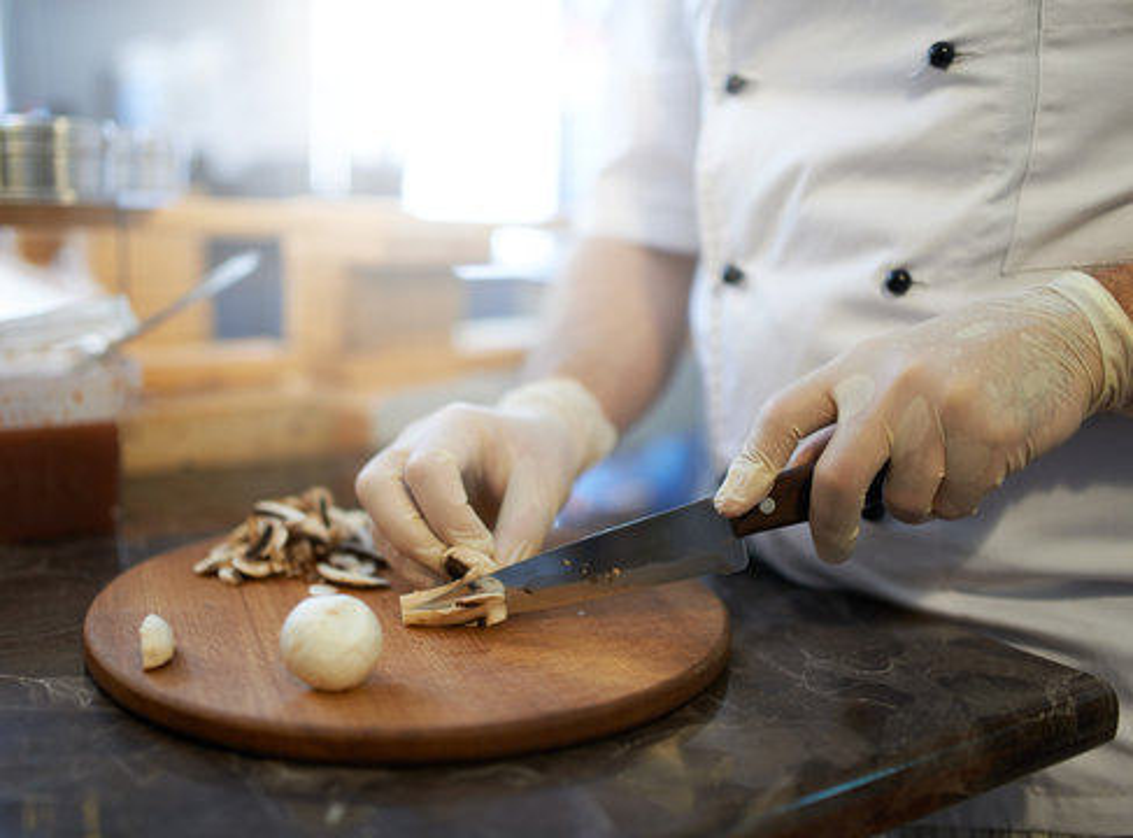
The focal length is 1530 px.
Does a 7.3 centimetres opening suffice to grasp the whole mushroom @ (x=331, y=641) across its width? Yep
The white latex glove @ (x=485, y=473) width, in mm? 101 millimetres
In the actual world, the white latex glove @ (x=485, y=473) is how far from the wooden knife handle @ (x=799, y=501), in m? 0.20 metres
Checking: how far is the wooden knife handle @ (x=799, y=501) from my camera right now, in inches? 33 inches
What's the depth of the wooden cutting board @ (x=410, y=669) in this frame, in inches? 30 inches
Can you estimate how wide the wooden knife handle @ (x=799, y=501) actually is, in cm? 3 centimetres
